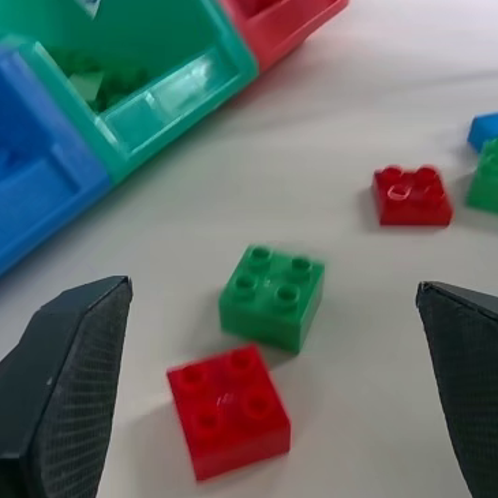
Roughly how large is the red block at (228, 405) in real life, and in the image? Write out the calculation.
Actual size ≈ 3.5 cm
Edge pixels: (213, 356), (247, 464)
Size in the image = √((247 − 213)² + (464 − 356)²) = 113 px
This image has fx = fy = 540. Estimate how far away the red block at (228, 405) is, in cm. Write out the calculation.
Depth = focal length × actual size ÷ size in the image = 540 × 3.5 ÷ 113 = 16.7 cm
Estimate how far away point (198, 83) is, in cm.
28.4
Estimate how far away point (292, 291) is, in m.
0.20
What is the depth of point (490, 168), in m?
0.24
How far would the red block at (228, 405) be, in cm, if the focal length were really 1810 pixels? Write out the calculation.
Depth = focal length × actual size ÷ size in the image = 1810 × 3.5 ÷ 113 = 56.1 cm
